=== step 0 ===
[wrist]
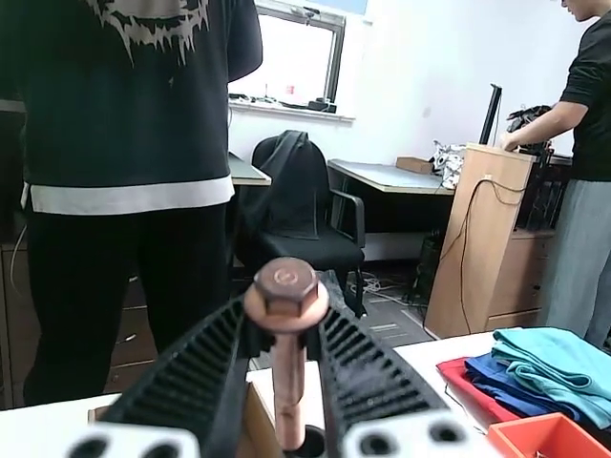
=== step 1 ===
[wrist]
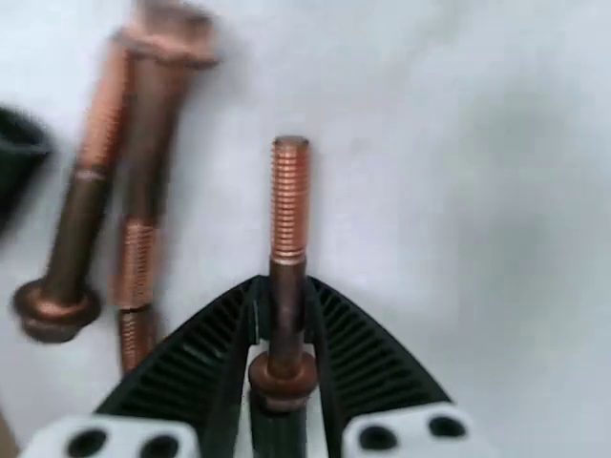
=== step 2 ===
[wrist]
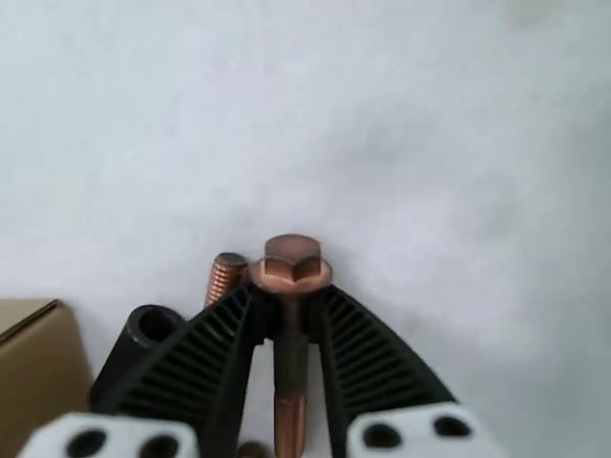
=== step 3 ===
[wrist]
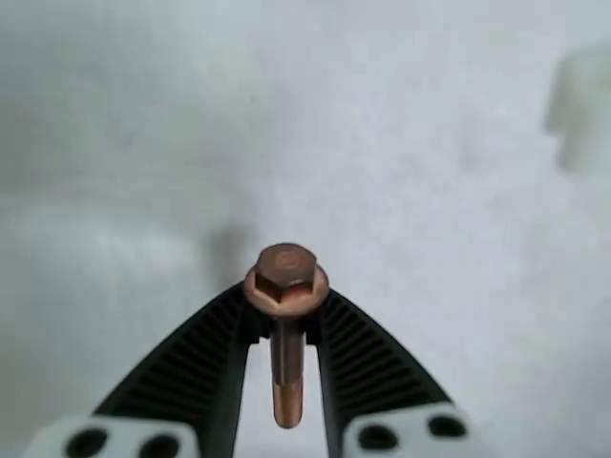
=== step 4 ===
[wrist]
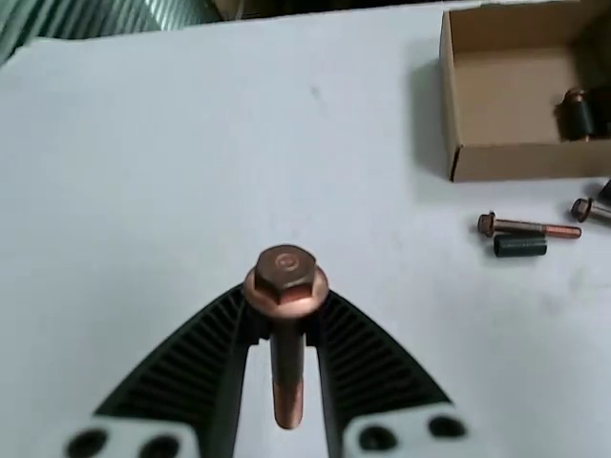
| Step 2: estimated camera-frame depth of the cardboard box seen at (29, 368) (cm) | 12 |
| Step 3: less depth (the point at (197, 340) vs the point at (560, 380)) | point at (197, 340) |
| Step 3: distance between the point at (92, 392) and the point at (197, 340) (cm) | 14 |
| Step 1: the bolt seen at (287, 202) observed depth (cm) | 11 |
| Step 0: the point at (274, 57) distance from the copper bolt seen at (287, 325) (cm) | 195 |
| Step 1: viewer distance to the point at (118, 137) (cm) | 10 |
